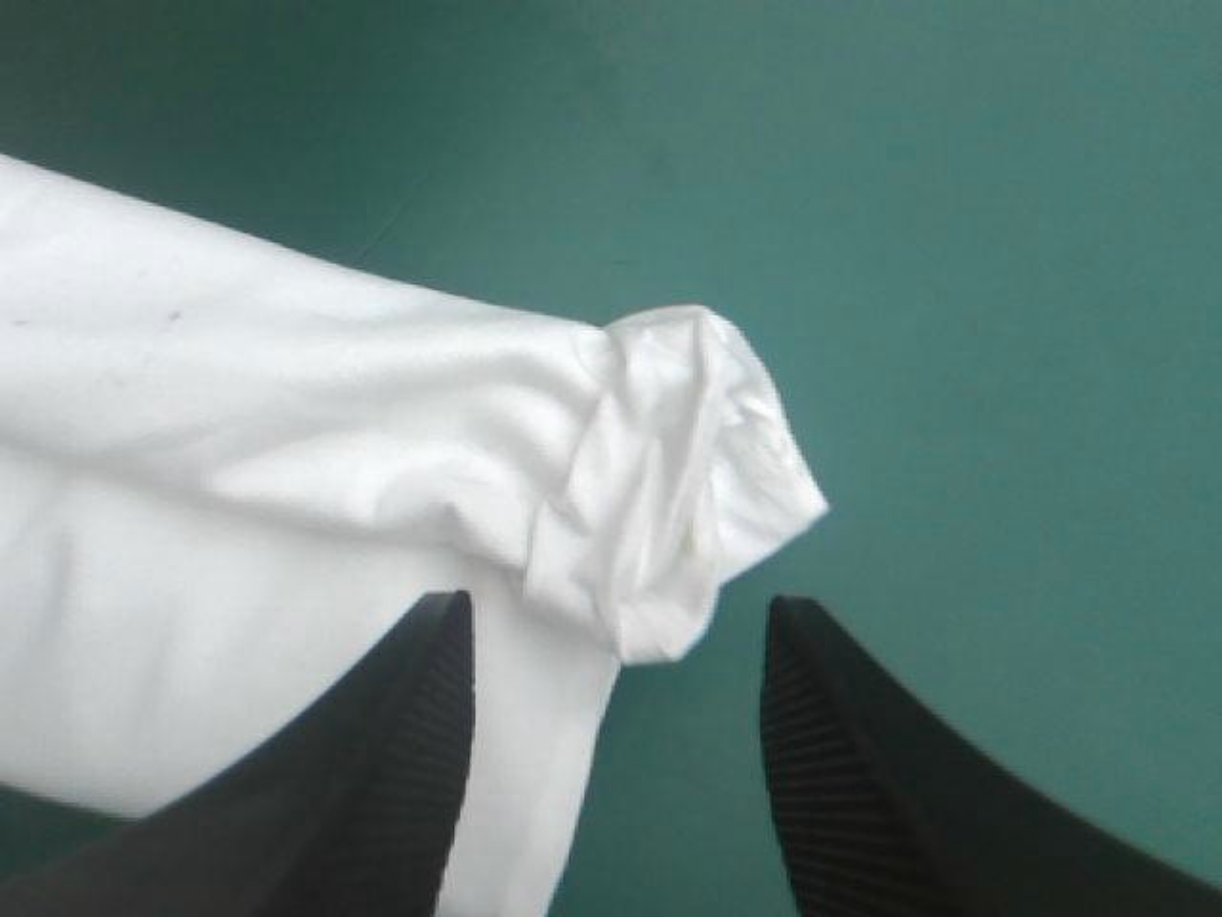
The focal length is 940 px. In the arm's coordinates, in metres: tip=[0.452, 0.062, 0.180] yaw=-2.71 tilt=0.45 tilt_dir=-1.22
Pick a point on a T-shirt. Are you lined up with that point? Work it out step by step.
T-shirt: at (671, 495)
Spot straight below the gripper: (601, 608)
Offset right in the picture ≈ 0.013 m
Offset up in the picture ≈ 0.023 m
Picture right, in the arm's axes = (cos(yaw), sin(yaw)) = (cos(-2.71), sin(-2.71)) = (-0.908, -0.418)
Picture up, in the arm's axes = (-sin(yaw), cos(yaw)) = (0.418, -0.908)
Move = offset right * picture right + offset up * picture up = 0.013 * (-0.908, -0.418) + 0.023 * (0.418, -0.908) = (-0.002, -0.026) m
New position = tip + move = (0.452, 0.062) + (-0.002, -0.026) = (0.450, 0.036) m
Length of the move = sqrt((-0.002)^2 + (-0.026)^2) = 0.026 m
Lined up (within 0.02 m)? 0.026 >= 0.02, so no
